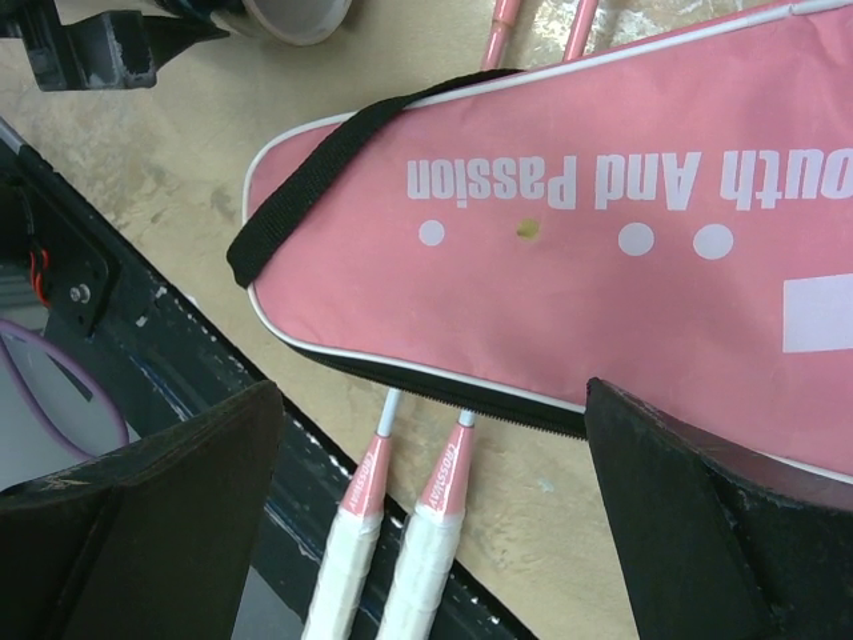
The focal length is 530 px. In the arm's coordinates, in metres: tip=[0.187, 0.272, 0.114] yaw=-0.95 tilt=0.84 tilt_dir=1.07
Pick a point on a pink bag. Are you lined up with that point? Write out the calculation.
Pink bag: at (627, 216)
Where the gripper would land if it went straight down: (507, 352)
Gap right in the image ≈ 0.043 m
Gap up in the image ≈ 0.052 m
Image right, in the arm's axes = (cos(yaw), sin(yaw)) = (cos(-0.95), sin(-0.95)) = (0.582, -0.813)
Image up, in the arm's axes = (-sin(yaw), cos(yaw)) = (0.813, 0.582)
Move = gap right · image right + gap up · image up = 0.043 · (0.582, -0.813) + 0.052 · (0.813, 0.582) = (0.067, -0.005) m
New position = tip + move = (0.187, 0.272) + (0.067, -0.005) = (0.254, 0.267) m
Distance to move = √(0.067² + (-0.005)²) = 0.067 m
Lined up (within 0.02 m)? 0.067 ≥ 0.02, so no
